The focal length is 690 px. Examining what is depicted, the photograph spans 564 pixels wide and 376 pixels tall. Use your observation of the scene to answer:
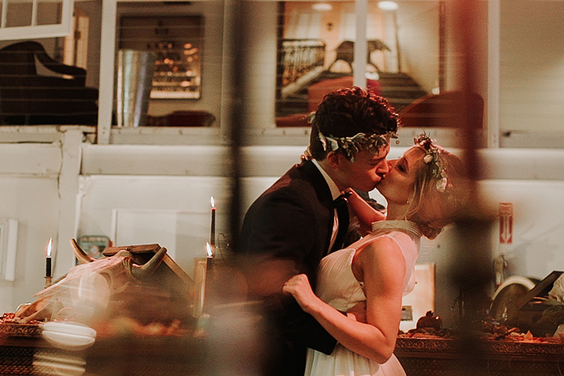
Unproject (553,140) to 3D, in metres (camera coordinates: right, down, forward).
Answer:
(2.42, -0.43, 6.28)

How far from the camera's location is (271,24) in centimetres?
784

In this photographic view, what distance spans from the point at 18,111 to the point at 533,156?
4.93 meters

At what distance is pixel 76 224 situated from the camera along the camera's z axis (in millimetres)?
6140

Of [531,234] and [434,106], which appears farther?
[531,234]

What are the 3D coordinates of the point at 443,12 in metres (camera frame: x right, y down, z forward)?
(1.54, -1.68, 6.68)

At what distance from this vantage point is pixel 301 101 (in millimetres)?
7610

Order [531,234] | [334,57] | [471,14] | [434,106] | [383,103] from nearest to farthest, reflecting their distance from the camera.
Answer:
[471,14]
[383,103]
[434,106]
[531,234]
[334,57]

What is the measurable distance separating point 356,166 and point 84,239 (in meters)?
4.97

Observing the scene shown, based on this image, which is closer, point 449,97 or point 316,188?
point 449,97

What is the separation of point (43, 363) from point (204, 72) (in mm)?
6308

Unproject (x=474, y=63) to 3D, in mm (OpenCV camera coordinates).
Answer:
(265, -170, 963)

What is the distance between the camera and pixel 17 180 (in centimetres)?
636

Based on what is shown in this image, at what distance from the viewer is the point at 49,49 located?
29.5 ft

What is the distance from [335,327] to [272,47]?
268 inches

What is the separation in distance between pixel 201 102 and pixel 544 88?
4.40 m

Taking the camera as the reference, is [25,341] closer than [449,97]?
No

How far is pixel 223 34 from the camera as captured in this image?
3.11 ft

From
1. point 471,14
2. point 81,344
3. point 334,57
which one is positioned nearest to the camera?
point 471,14

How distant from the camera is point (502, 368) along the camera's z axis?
2350 mm

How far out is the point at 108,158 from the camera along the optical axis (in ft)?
19.9

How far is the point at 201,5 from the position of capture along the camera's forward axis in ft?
30.4

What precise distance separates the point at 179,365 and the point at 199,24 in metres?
8.33
